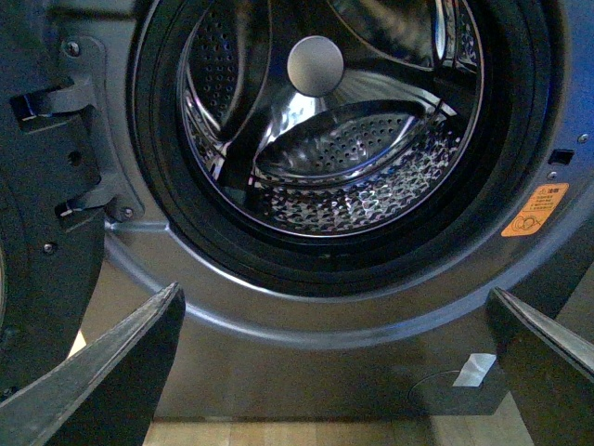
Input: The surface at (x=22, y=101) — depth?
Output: 263 mm.
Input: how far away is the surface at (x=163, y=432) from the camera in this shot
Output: 588 mm.
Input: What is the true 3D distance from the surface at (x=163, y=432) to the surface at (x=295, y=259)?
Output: 377 mm.
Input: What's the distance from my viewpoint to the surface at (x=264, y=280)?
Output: 446 mm.
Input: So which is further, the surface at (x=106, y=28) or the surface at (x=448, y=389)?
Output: The surface at (x=448, y=389).
